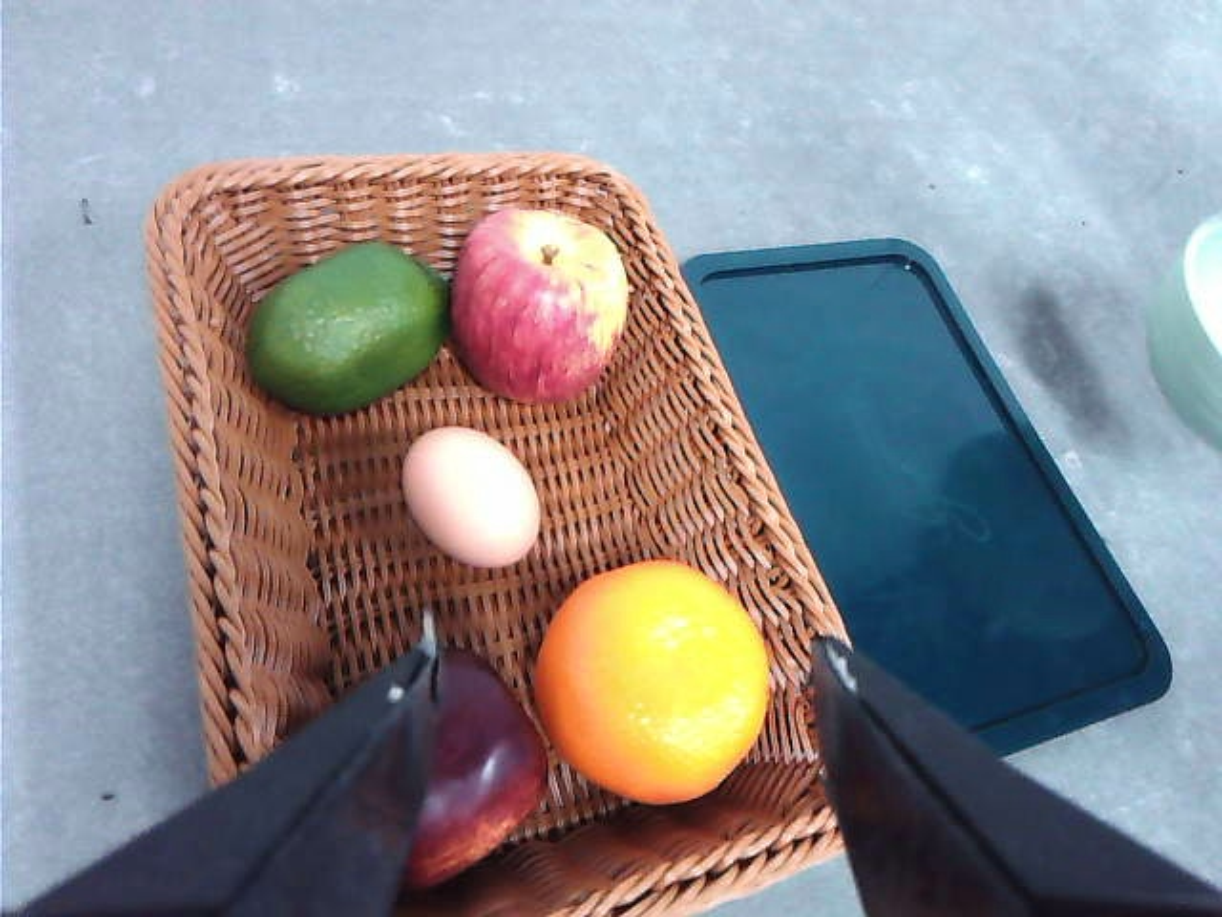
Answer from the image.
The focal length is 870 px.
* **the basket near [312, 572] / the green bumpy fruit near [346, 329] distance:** 89 mm
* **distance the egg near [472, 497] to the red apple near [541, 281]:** 85 mm
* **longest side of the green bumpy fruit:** 80 mm
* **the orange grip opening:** 75 mm
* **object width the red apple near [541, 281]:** 68 mm
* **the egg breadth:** 58 mm
